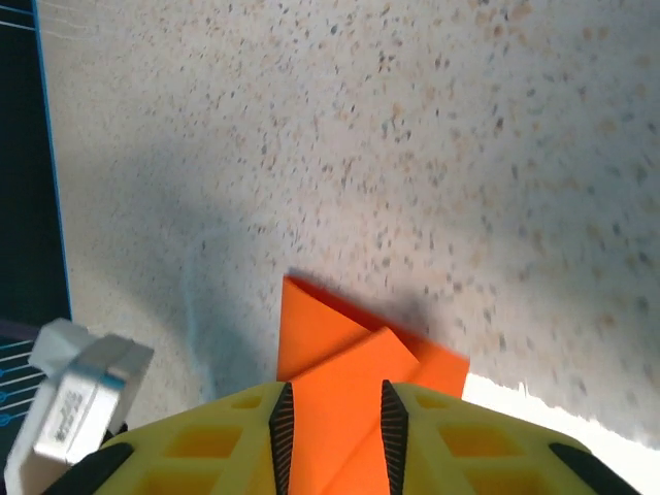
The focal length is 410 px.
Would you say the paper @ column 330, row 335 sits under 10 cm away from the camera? no
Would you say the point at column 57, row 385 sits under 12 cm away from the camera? no
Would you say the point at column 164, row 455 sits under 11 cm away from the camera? yes
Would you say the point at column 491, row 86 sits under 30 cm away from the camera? yes
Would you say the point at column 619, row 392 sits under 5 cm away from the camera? no
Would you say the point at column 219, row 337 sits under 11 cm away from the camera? no
